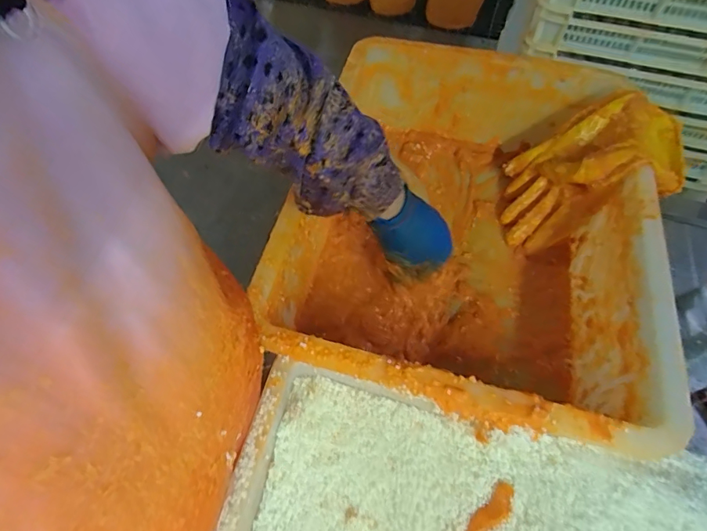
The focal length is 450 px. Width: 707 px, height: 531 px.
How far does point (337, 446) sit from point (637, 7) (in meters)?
0.807

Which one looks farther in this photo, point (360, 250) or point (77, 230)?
point (360, 250)

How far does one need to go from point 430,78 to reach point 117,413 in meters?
0.711

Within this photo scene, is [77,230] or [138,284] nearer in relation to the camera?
[77,230]

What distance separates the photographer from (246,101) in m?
0.376

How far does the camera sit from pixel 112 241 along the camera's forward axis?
215 mm

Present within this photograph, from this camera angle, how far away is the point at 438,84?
759 millimetres

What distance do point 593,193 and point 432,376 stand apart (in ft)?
1.264

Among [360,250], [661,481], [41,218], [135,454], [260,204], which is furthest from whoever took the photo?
[260,204]

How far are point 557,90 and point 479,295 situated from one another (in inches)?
14.35

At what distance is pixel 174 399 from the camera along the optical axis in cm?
24.6

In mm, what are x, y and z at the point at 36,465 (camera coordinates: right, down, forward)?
(-126, 79, 173)

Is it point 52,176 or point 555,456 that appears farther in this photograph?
point 555,456

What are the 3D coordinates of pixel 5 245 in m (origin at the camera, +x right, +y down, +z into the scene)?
(-0.135, -0.008, 0.164)

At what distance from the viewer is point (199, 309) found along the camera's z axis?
0.269m

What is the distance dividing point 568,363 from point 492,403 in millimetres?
243

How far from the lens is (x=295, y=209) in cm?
49.9

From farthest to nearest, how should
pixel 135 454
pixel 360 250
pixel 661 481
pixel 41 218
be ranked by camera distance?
pixel 360 250 → pixel 661 481 → pixel 135 454 → pixel 41 218

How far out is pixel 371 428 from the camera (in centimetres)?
44.1

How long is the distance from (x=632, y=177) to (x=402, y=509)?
0.476m

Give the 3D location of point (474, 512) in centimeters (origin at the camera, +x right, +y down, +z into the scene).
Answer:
(10.6, 22.1, 43.1)

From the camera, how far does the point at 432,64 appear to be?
743mm

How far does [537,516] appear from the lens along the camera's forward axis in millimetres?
418
